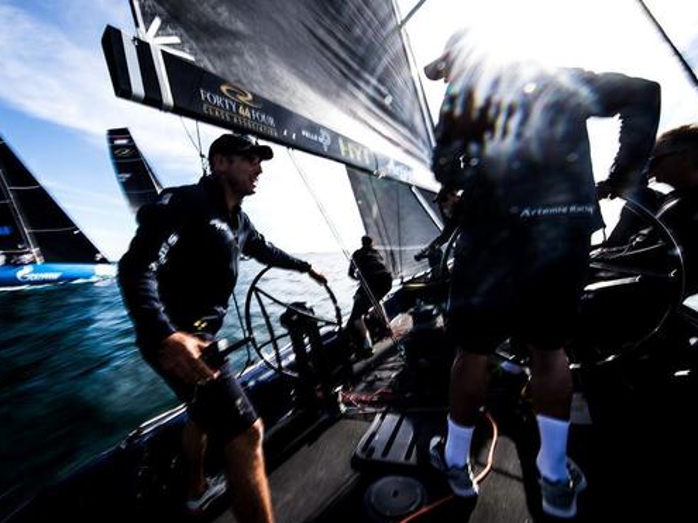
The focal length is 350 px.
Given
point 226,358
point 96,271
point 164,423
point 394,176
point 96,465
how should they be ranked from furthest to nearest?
point 96,271, point 394,176, point 164,423, point 96,465, point 226,358

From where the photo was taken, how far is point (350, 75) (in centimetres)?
338

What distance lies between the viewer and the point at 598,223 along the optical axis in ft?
5.18

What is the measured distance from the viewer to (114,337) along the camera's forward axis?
1040 cm

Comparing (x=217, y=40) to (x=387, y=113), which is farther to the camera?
(x=387, y=113)

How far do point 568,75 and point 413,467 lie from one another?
2044mm

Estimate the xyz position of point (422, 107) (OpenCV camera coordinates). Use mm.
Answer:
(1070, -2334, 5497)

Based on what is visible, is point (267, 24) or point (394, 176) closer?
point (267, 24)

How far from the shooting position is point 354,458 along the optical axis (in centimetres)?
218

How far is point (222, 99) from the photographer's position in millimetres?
1759

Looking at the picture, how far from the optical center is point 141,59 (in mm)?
1401

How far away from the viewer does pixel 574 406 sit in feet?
8.18

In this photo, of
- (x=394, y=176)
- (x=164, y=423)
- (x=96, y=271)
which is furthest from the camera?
(x=96, y=271)

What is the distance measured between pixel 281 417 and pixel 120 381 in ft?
20.2

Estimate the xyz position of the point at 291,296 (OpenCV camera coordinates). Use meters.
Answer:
(-3.00, 1.78, 17.33)

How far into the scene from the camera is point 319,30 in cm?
309

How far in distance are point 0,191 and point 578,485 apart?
30796 millimetres

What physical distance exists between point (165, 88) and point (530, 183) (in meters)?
1.57

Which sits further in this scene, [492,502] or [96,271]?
[96,271]

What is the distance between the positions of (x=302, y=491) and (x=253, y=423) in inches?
29.8

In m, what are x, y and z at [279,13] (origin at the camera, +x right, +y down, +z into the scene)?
(-0.56, -1.94, 2.70)

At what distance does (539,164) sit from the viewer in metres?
1.42

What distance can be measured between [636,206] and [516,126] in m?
0.91
